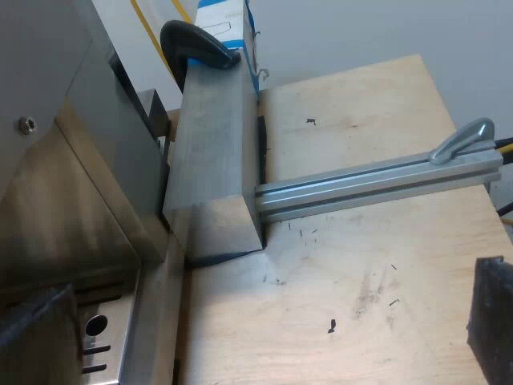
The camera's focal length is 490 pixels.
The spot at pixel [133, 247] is 8 cm above the tabletop.
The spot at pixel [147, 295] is 6 cm above the tabletop.
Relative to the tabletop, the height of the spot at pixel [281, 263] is 0 cm.
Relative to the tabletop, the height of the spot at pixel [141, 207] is 10 cm.
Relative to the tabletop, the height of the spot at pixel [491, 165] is 2 cm.
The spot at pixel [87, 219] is 12 cm above the tabletop.
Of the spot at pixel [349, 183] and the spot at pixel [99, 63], the spot at pixel [349, 183] is lower.
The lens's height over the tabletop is 36 cm.
